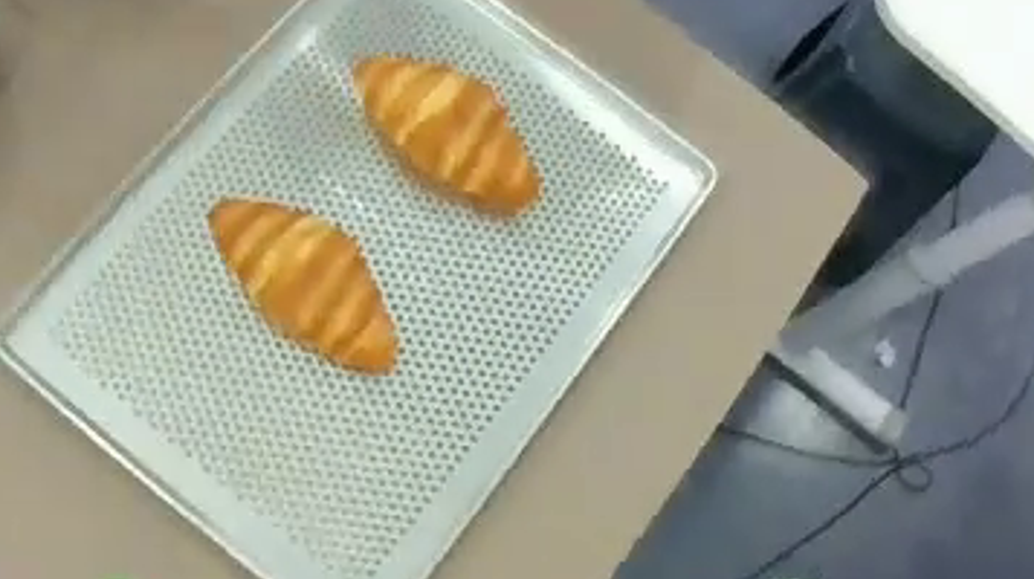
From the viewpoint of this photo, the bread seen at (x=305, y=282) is 61.7cm away.
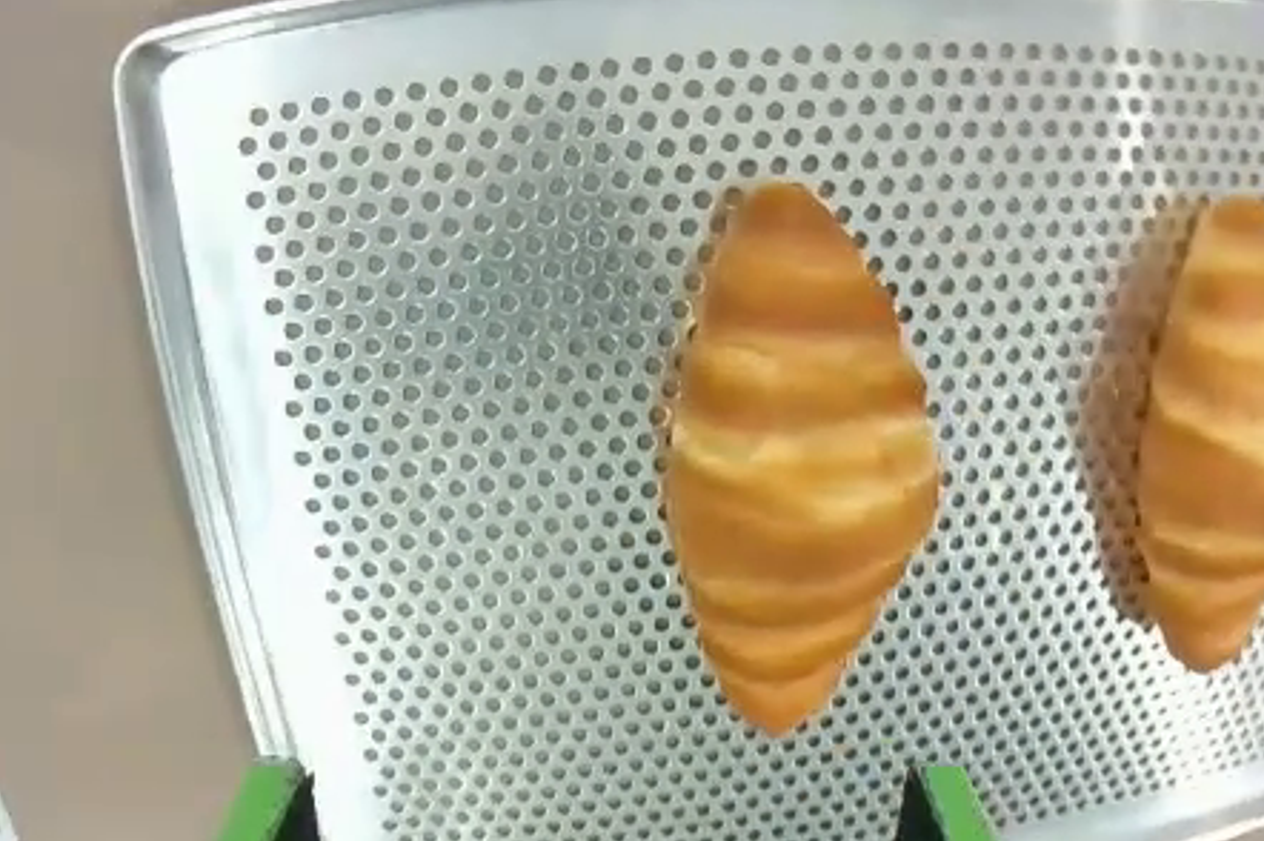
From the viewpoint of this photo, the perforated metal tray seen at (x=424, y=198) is 25.2cm away.
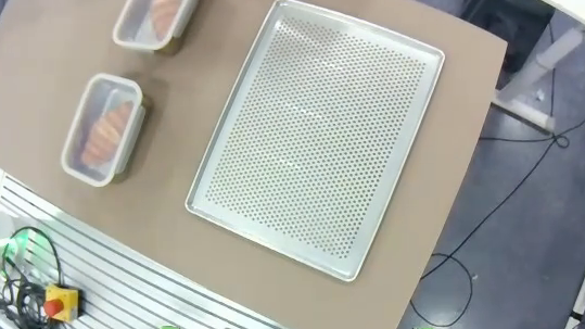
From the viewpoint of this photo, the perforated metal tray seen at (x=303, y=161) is 62.3cm away.
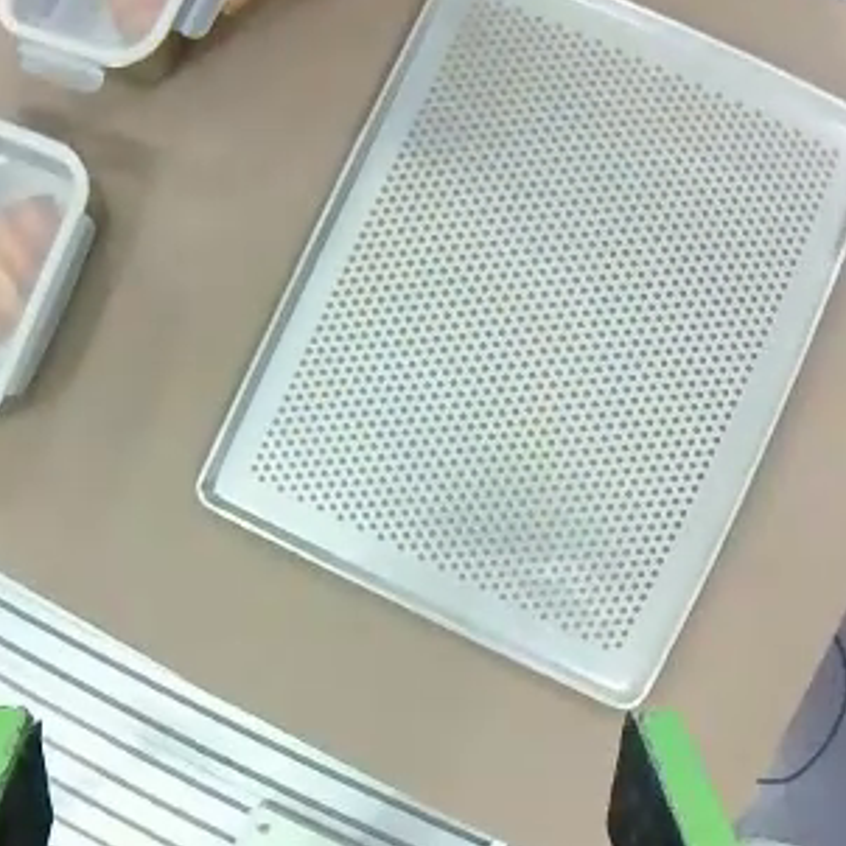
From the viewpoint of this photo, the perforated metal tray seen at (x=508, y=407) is 61.2cm away.
